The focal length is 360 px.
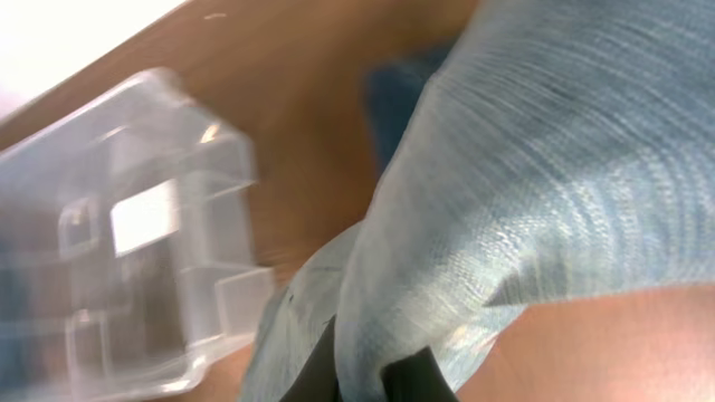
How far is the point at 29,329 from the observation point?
550mm

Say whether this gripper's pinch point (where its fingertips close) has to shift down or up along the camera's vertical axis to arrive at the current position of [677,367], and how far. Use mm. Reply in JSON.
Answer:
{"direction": "down", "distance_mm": 90}

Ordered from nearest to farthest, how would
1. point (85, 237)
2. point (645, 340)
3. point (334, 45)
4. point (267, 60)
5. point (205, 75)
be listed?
point (645, 340) → point (334, 45) → point (267, 60) → point (205, 75) → point (85, 237)

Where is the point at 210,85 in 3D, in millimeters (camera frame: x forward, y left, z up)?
(486, 194, 154)

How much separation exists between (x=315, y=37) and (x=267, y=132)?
127 millimetres

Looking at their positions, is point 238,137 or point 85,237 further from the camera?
point 85,237

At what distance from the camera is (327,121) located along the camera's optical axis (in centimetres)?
41.1

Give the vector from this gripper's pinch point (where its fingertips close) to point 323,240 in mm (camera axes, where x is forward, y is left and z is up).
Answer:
(297, 33, -9)

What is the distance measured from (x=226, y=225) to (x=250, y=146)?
0.342 feet

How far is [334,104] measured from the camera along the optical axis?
0.410 metres

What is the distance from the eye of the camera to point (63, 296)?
1.776ft

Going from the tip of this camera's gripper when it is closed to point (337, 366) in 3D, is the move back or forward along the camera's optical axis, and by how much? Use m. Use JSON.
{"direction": "back", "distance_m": 0.030}

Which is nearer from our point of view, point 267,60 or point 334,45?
point 334,45

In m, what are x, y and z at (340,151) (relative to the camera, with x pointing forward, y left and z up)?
(0.399, 0.015, 0.053)

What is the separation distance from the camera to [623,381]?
278 millimetres

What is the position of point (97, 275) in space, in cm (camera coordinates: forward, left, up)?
(51.8, 37.0, -10.9)

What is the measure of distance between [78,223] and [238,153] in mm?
312

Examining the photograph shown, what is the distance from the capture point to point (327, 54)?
0.423m

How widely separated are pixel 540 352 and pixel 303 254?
0.243m

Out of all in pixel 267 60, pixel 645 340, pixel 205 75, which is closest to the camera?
pixel 645 340

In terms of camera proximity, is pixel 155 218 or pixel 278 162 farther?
pixel 155 218

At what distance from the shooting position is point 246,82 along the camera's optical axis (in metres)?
0.464

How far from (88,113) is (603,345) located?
0.502 meters

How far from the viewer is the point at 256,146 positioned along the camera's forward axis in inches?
17.46

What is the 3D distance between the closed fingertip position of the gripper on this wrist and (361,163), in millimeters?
302

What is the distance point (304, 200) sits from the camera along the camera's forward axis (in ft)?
1.339

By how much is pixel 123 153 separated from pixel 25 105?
1.253 ft
